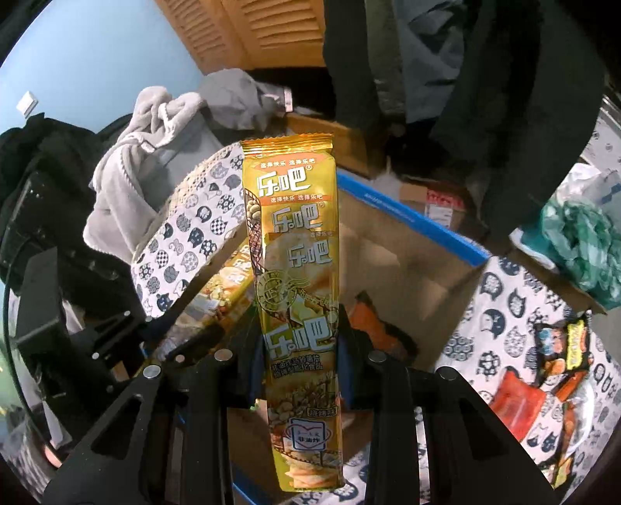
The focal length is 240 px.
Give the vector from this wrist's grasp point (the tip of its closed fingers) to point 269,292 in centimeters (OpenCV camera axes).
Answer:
(-1.3, -2.1, -3.8)

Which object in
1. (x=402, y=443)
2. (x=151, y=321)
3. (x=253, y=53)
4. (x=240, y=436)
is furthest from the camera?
(x=253, y=53)

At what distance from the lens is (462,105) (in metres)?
0.30

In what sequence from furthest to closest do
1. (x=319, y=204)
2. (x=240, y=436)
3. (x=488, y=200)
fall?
1. (x=488, y=200)
2. (x=240, y=436)
3. (x=319, y=204)

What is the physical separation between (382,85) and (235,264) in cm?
42.4

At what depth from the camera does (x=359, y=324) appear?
8.48 inches

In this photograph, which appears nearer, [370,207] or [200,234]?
[370,207]

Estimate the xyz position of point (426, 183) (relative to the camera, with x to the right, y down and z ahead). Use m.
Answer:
(0.384, -0.205, 0.636)

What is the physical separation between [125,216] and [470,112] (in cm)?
67.7

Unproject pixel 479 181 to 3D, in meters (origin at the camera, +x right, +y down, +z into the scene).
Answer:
(0.458, -0.178, 0.470)

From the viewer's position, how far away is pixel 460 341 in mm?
220

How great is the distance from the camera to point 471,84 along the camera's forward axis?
256mm

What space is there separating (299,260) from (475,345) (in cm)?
25.8

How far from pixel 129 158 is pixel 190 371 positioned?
435 mm

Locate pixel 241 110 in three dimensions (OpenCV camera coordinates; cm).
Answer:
(-17.6, -42.1, 61.2)

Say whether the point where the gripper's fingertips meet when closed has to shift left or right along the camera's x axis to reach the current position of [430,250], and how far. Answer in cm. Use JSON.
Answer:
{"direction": "right", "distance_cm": 13.5}

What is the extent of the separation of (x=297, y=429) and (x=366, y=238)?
0.889 feet

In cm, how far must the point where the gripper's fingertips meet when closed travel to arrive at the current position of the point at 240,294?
7.6

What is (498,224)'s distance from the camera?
289 millimetres

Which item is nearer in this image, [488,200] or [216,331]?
[216,331]

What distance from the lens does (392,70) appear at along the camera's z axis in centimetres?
31.2

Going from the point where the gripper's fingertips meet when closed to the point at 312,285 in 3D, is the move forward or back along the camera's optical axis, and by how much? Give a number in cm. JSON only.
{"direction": "back", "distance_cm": 3.7}

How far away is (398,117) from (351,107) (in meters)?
0.11

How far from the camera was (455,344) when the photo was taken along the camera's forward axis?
222 millimetres

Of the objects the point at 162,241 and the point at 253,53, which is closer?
the point at 162,241

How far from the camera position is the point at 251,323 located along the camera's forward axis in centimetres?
9.5

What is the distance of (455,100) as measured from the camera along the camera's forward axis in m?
0.31
